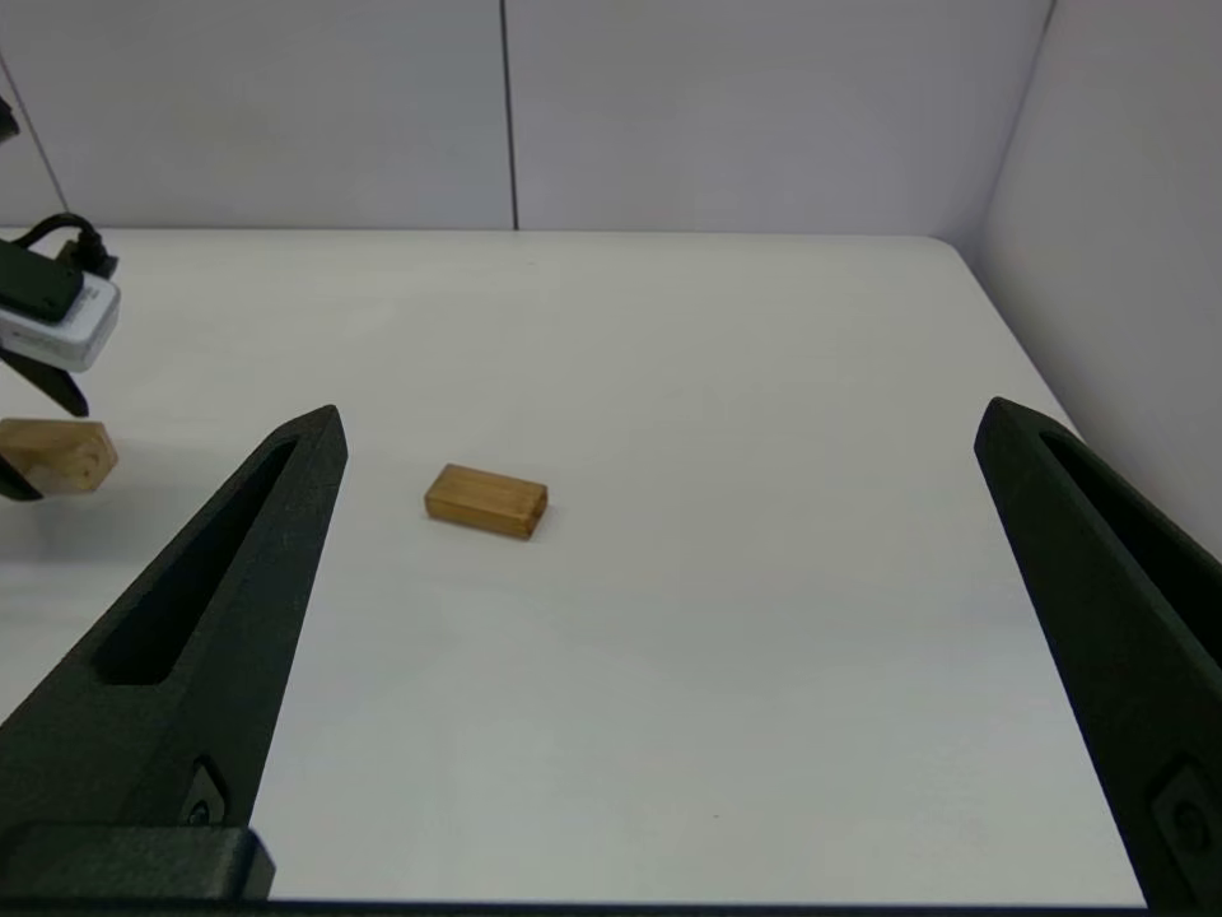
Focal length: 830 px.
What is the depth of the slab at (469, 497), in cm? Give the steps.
Real size ≈ 5.9 cm
Edges: (428, 488), (542, 514)
Size in pixels = √((542 - 428)² + (514 - 488)²) = 117 px
Distance = focal length · real size / size in pixels = 830 · 5.9 / 117 = 41.9 cm
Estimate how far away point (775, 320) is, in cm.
57.1
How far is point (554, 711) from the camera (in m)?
0.33
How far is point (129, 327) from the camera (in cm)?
56.5
